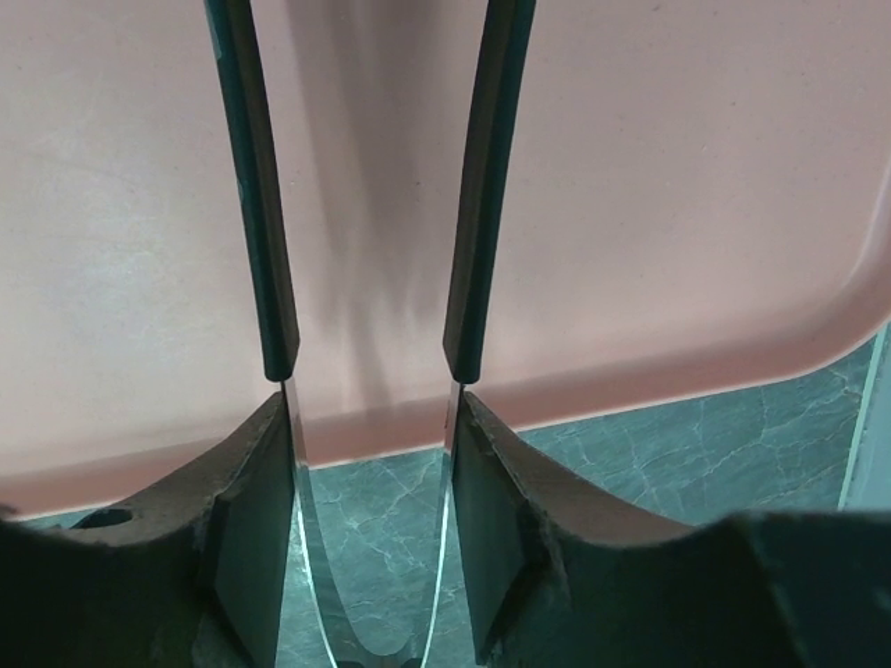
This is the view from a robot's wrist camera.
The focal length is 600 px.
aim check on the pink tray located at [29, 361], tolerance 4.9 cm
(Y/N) N
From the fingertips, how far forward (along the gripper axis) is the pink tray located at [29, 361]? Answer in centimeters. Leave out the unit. 1.8
